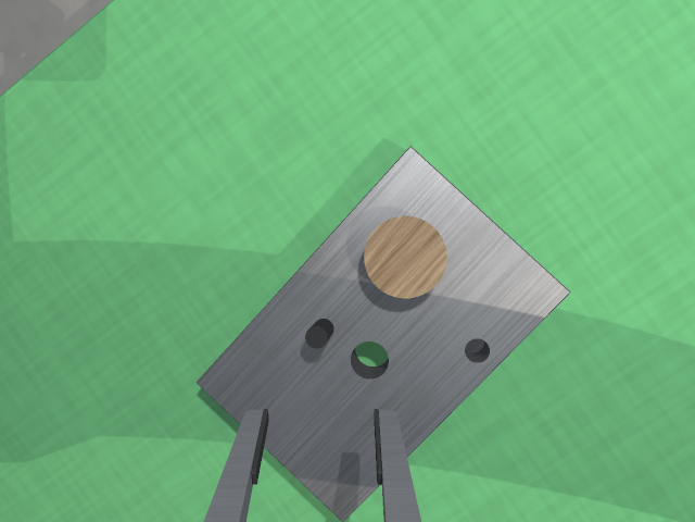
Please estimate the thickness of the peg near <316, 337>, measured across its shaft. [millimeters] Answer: 9
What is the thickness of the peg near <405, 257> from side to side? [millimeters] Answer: 32
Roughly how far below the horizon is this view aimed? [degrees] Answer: 83
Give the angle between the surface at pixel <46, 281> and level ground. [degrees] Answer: 0
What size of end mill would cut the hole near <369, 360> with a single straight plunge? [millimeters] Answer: 16
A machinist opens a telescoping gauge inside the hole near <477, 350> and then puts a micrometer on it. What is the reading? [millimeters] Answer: 10
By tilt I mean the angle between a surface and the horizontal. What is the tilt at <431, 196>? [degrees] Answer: 0
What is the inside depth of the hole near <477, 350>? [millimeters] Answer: 18
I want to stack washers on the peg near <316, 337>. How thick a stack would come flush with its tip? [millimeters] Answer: 19
